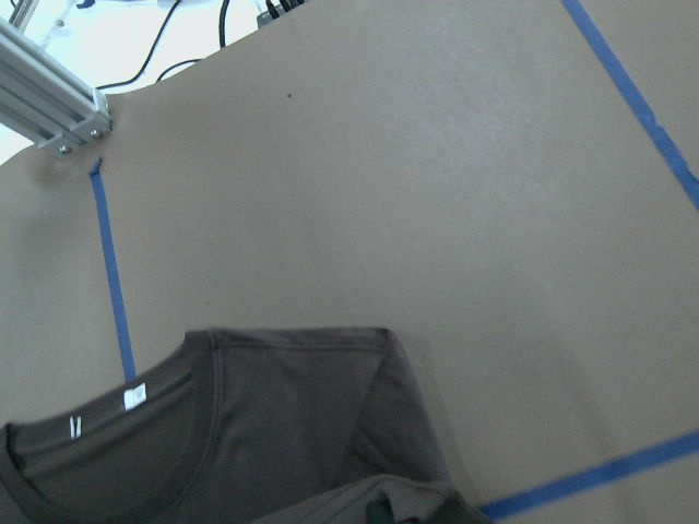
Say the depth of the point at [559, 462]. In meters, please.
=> 0.281 m from the camera.
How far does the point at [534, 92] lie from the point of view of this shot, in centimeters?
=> I'd say 35.0 cm.
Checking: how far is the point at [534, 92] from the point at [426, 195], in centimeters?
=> Approximately 10.4 cm.
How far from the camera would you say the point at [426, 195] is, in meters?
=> 0.351 m or so.
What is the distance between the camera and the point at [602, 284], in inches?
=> Its depth is about 11.9 in.
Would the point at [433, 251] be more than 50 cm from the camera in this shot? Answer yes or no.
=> No.
